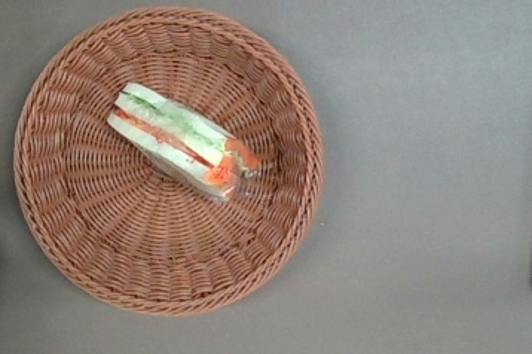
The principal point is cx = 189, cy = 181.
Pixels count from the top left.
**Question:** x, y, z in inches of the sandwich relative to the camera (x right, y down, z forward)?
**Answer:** (-0.1, -1.4, 19.0)

